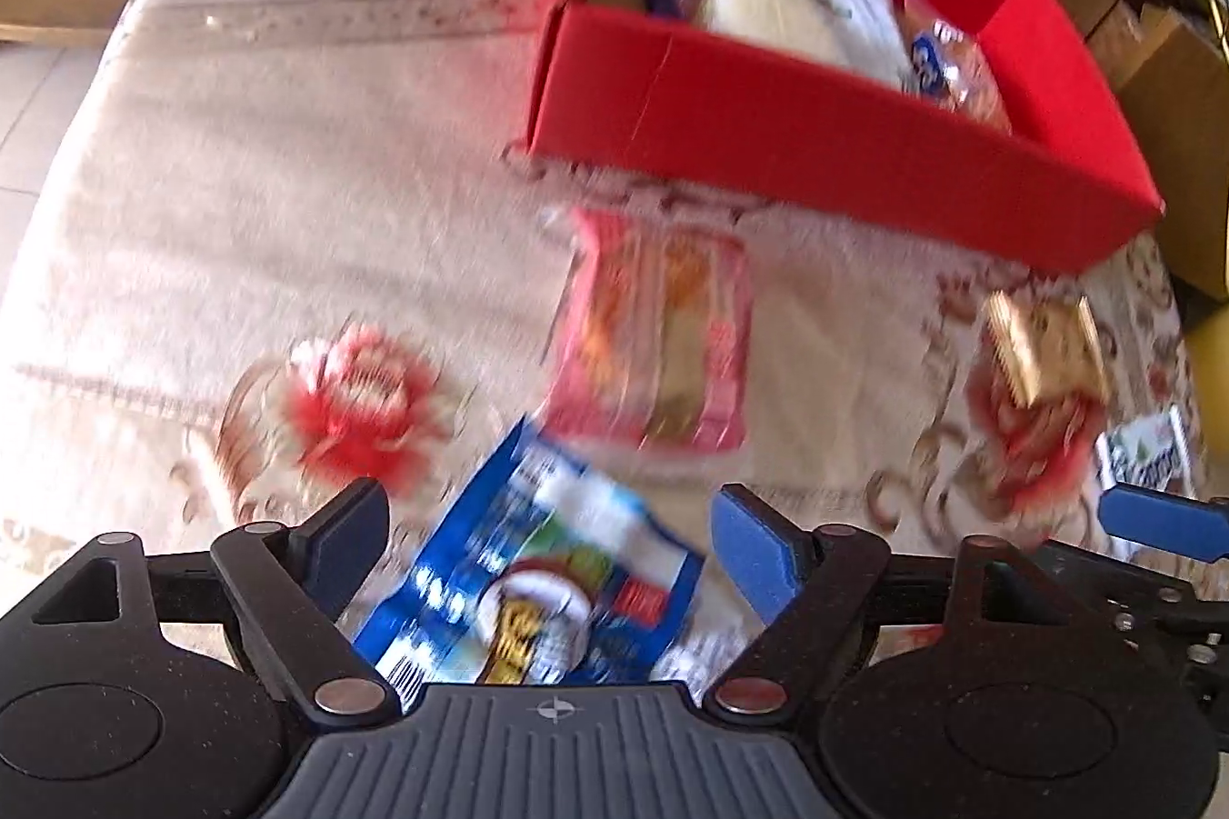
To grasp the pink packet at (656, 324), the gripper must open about 5.8 centimeters.
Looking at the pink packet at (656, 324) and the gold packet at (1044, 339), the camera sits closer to the pink packet.
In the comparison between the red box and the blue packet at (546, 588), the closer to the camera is the blue packet.
